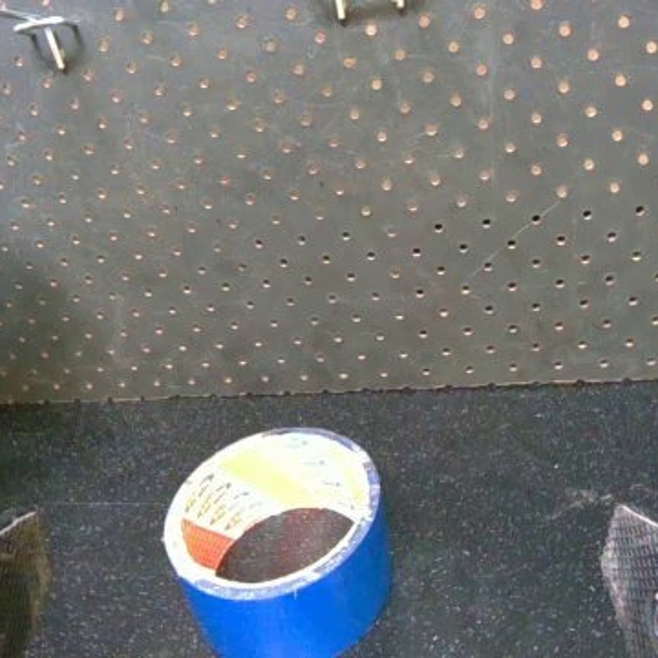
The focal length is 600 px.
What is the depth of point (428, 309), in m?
0.350
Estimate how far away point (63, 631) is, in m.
0.264
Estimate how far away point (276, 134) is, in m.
0.316
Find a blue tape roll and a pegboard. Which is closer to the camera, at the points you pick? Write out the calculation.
Blue tape roll: at (306, 613), depth ≈ 21.2 cm
Pegboard: at (521, 191), depth ≈ 30.9 cm
Comparison: 21.2 < 30.9
Closer to the camera: blue tape roll
